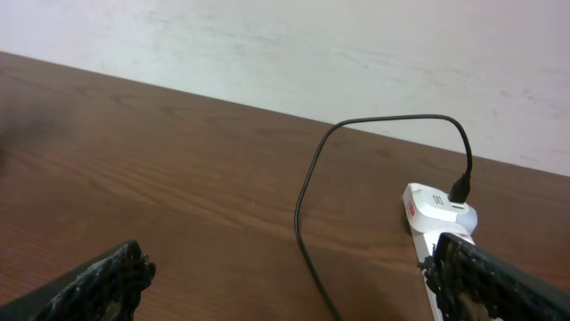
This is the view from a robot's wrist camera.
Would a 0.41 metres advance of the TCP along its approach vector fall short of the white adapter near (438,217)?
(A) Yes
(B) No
(B) No
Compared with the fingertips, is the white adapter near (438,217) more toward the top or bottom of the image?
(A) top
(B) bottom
(A) top
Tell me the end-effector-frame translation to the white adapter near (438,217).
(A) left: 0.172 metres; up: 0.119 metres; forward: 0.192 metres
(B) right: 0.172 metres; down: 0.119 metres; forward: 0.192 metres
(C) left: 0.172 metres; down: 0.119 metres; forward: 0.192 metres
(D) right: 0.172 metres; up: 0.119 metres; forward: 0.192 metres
(B) right: 0.172 metres; down: 0.119 metres; forward: 0.192 metres
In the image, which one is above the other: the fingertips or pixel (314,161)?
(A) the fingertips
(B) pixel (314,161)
(B) pixel (314,161)
